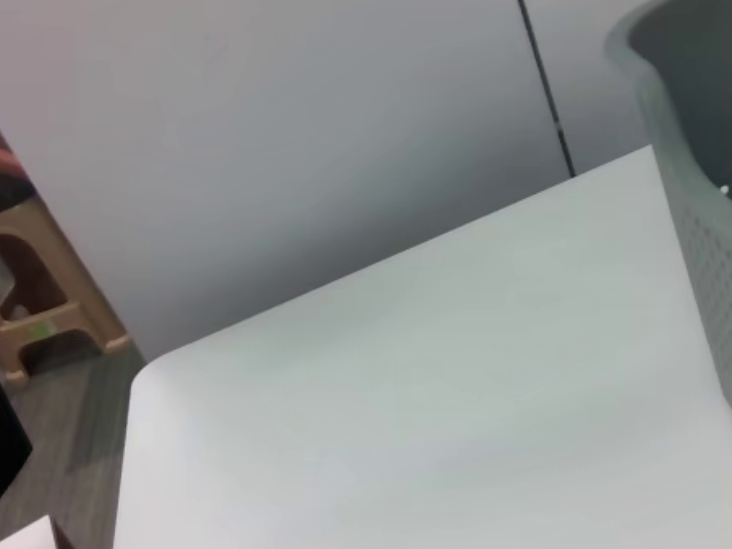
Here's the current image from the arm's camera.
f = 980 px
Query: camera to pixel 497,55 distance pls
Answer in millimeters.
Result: 751 millimeters
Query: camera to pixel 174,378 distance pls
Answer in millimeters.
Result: 727 millimeters
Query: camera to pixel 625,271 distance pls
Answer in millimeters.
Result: 611 millimeters
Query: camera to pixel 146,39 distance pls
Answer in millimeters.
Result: 712 millimeters
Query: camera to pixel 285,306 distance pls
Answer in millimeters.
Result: 752 millimeters
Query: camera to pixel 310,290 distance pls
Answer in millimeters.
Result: 810 millimeters
